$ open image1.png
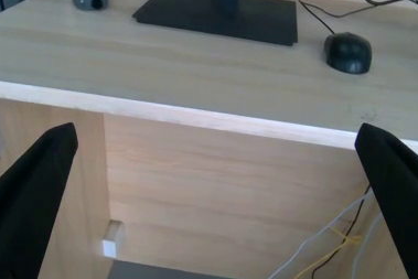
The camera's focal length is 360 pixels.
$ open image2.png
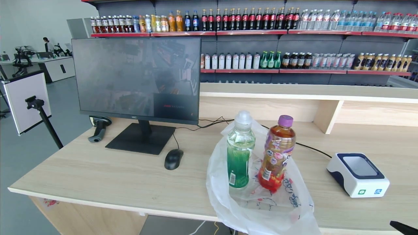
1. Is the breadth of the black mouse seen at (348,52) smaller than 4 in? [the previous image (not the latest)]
yes
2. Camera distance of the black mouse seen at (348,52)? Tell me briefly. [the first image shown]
16.6 in, roughly.
